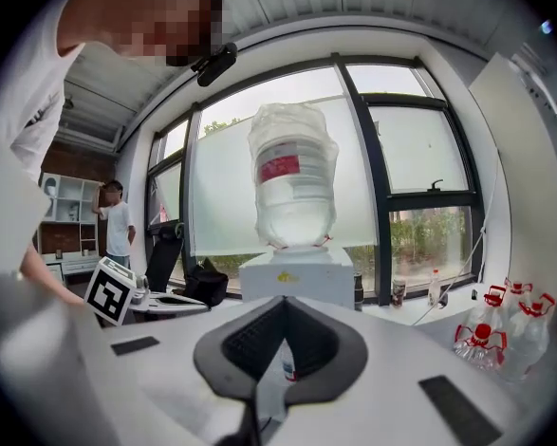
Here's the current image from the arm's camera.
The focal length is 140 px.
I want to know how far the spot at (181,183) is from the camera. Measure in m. 1.282
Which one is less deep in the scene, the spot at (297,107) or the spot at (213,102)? spot at (297,107)
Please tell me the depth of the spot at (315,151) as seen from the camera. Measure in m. 0.364
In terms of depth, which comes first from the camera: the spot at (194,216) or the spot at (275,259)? spot at (275,259)
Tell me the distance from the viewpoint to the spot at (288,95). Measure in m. 1.030
